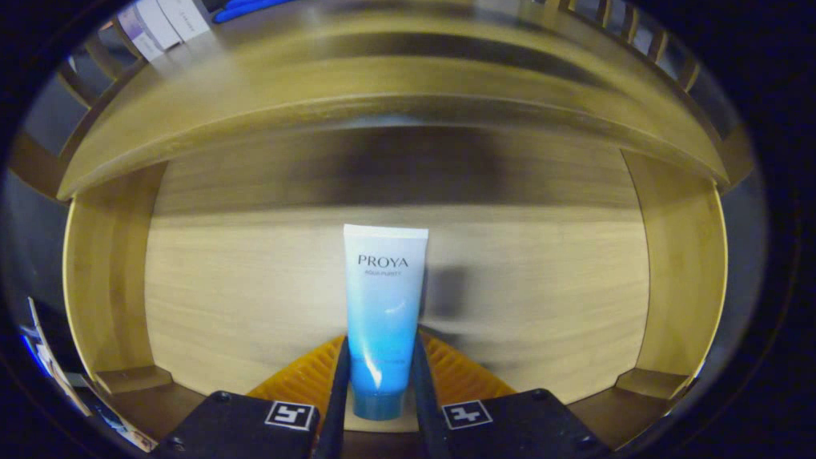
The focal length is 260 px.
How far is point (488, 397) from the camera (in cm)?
6.9
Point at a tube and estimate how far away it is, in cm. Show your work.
Pixel: (383, 304)
Endpoints: (347, 322), (418, 322)
Size in pixels = 418 - 347 = 71 px
Actual size: about 3.4 cm
Distance from the camera = focal length * actual size / size in pixels = 260 * 3.4 / 71 = 12.5 cm
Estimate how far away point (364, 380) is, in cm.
11.2
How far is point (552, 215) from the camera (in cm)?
15.3
